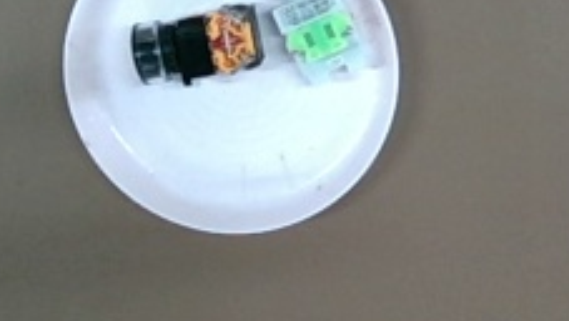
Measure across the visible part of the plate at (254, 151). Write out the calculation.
Physical size ≈ 18.5 cm
Edges: (63, 68), (397, 68)
Size in pixels = 397 − 63 = 334 px
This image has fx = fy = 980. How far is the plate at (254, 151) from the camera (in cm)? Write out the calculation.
Distance = focal length × physical size / size in pixels = 980 × 18.5 / 334 = 54.3 cm
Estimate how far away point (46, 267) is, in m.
0.574
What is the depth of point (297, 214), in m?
0.552
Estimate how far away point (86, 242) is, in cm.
57.1
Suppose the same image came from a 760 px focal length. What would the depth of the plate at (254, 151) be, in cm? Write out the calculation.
Distance = focal length × physical size / size in pixels = 760 × 18.5 / 334 = 42.1 cm
